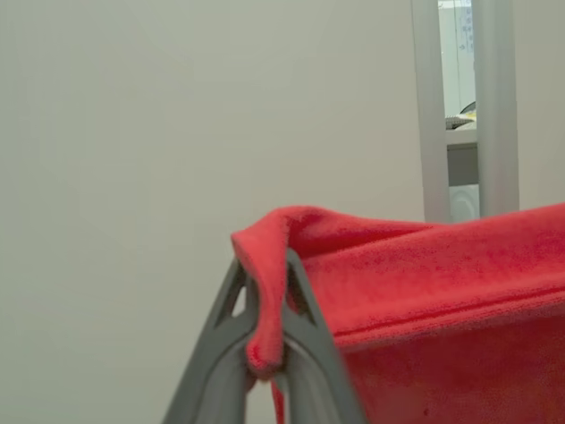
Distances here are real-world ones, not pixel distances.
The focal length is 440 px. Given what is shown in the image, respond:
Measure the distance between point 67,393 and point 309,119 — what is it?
0.380m

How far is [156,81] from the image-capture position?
402 millimetres

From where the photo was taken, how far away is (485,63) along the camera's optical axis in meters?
0.426

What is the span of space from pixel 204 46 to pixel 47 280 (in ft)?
0.909

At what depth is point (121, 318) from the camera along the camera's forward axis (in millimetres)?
434

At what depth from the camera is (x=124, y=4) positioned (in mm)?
386

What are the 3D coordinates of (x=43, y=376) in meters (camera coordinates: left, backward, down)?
(0.252, -0.430, 0.173)

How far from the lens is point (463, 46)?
42.5cm

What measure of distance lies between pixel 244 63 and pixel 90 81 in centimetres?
14.3

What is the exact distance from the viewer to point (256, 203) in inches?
17.10

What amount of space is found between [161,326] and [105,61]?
26.5cm

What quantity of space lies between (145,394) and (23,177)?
0.252m

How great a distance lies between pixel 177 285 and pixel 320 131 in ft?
0.695

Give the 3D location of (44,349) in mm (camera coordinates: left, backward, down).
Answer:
(249, -428, 143)

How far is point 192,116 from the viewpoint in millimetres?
415

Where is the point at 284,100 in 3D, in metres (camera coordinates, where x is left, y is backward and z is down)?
(-0.002, -0.426, -0.108)

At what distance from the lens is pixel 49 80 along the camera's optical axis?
1.268ft

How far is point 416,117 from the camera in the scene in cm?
42.9
